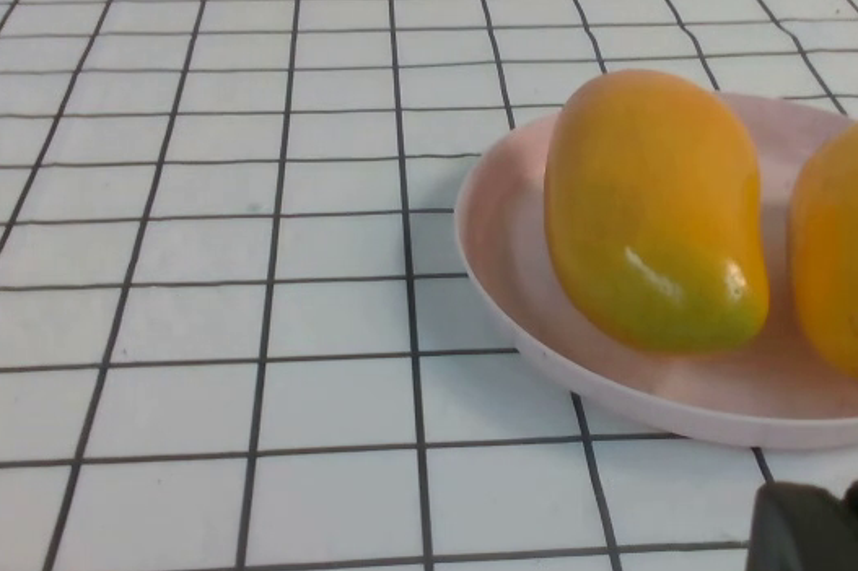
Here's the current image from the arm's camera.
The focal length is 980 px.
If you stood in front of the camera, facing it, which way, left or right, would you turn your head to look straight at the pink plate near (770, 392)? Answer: left
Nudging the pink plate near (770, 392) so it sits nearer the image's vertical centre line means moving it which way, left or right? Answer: left
